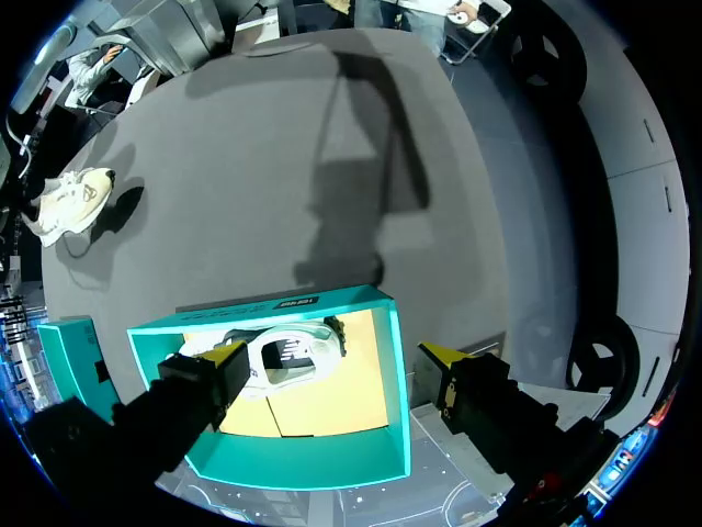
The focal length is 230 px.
Along the camera's viewing axis, the white shoe at (289,357) is three hundred ten millimetres out.
Along the camera's viewing axis, the spot at (327,147) is three hundred sixty-four millimetres out.
Along the camera's viewing axis, the spot at (250,288) is three hundred sixty-one millimetres out.
Along the camera's viewing axis, the spot at (233,448) is three hundred nine millimetres out.
